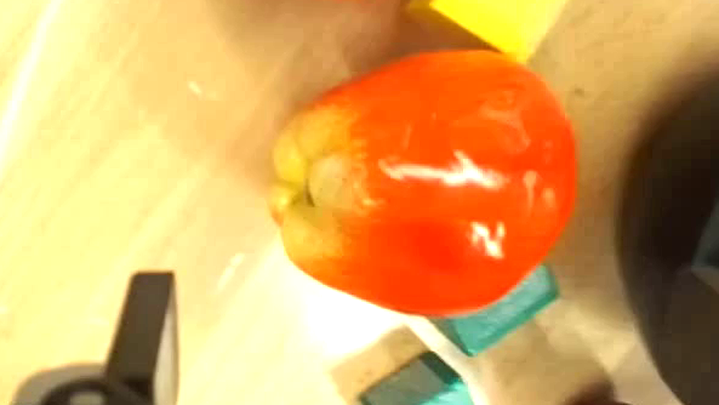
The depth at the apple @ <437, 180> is 213 mm.
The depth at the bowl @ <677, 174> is 309 mm.
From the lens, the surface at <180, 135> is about 269 mm away.
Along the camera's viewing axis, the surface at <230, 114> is 274 mm out.
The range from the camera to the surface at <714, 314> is 148 mm.
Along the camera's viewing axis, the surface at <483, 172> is 214 mm out.
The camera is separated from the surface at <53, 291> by 267 mm.
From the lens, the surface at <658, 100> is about 342 mm away.
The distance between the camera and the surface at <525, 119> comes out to 220 mm.
